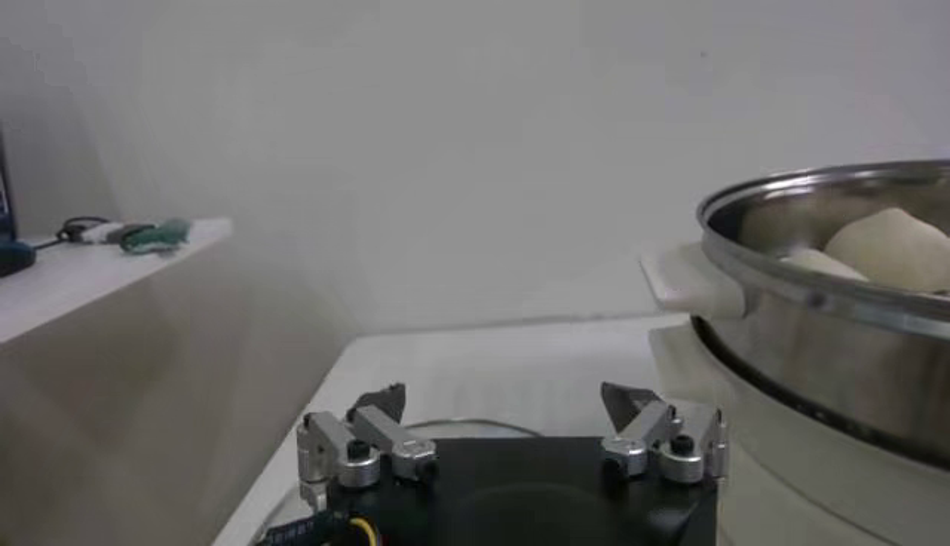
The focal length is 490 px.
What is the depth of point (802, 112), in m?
0.572
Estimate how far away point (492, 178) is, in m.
0.629
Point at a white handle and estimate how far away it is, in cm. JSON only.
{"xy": [690, 285], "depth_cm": 27.8}
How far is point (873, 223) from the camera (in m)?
0.346
